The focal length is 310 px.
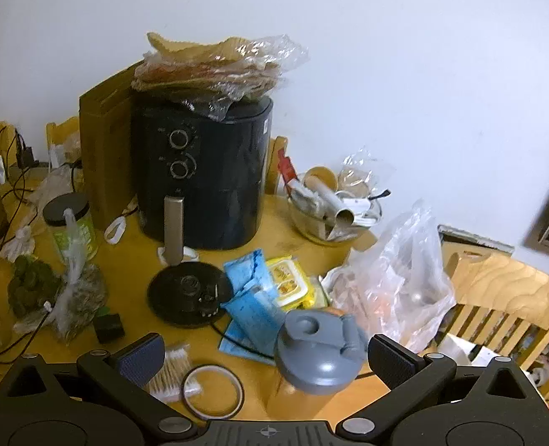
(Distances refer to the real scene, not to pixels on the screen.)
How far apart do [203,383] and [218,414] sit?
0.05 m

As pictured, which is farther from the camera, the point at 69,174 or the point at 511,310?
the point at 69,174

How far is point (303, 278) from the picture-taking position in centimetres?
53.2

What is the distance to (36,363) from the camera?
6.5cm

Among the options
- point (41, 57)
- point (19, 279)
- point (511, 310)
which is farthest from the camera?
point (41, 57)

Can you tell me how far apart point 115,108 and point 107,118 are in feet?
0.08

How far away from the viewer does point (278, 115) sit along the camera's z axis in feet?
2.69

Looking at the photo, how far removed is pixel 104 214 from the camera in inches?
23.08

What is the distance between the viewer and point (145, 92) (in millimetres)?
484

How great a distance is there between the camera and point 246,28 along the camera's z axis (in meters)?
0.70

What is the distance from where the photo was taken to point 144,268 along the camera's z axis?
56.3 centimetres

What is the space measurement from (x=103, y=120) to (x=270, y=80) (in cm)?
28.3

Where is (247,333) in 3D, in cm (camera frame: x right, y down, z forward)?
(-4.1, 16.8, 45.5)

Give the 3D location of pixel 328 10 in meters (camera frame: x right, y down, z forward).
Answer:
(0.138, -0.544, 0.652)

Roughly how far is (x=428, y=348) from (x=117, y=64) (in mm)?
1058

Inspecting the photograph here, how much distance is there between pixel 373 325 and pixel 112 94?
1.830ft

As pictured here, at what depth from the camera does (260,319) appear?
46.2 centimetres

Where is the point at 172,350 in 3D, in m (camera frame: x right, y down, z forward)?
(-0.149, 0.183, 0.411)

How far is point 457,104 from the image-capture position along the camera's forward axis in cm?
72.7

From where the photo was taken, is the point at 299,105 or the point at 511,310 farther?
the point at 299,105

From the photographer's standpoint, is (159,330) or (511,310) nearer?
(159,330)

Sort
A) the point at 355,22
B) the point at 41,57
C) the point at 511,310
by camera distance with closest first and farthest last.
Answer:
the point at 511,310 < the point at 355,22 < the point at 41,57

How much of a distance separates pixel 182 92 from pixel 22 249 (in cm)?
46.9
